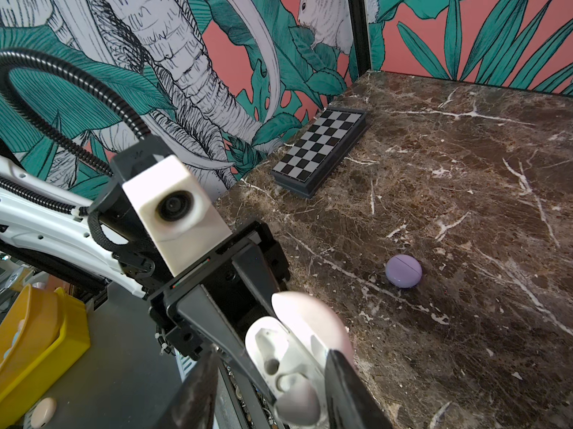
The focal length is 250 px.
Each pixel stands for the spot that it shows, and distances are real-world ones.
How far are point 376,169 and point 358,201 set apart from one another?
0.087 m

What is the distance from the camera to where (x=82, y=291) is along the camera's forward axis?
67.6 cm

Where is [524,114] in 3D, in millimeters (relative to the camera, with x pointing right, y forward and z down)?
(445, 502, -176)

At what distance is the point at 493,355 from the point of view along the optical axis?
1.023 ft

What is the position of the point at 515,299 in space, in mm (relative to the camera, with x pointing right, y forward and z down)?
(295, 338, 104)

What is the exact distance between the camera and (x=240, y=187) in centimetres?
69.0

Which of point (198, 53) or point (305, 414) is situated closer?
point (305, 414)

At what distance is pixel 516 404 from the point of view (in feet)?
0.925

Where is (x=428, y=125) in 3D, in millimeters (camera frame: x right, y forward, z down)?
(312, 574, -184)

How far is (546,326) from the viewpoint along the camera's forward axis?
0.313 meters

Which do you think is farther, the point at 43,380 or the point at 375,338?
the point at 43,380

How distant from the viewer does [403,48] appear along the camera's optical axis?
70.7 centimetres

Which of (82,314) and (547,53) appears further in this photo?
(82,314)

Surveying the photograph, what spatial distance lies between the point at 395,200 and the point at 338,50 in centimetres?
51.9

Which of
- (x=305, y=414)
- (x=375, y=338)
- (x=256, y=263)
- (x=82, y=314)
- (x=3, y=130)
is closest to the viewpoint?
(x=305, y=414)

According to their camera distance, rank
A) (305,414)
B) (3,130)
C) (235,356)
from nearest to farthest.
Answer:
1. (305,414)
2. (235,356)
3. (3,130)

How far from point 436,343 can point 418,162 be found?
12.85 inches

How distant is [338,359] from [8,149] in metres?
0.417

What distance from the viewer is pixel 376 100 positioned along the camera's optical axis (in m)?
0.697

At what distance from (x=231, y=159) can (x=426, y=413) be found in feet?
2.153

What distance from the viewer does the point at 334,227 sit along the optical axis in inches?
19.69

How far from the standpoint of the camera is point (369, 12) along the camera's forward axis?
720 millimetres

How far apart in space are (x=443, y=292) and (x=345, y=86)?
2.250 feet
